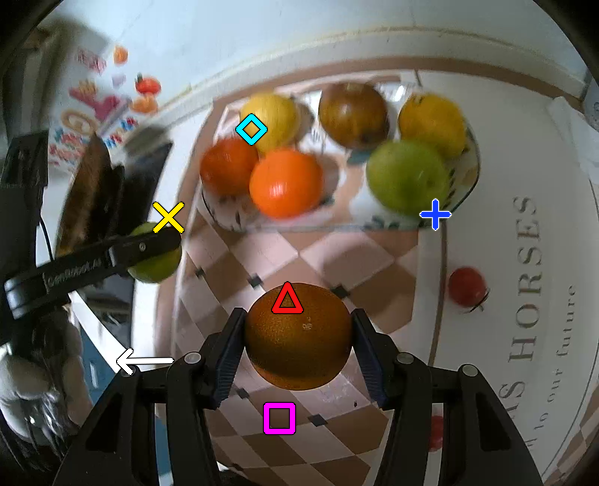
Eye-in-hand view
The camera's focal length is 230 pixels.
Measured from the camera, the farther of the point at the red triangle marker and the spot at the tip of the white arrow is the spot at the tip of the white arrow.
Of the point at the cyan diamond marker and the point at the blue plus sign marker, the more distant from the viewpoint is the point at the cyan diamond marker.
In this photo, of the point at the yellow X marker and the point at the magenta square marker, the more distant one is the point at the yellow X marker.
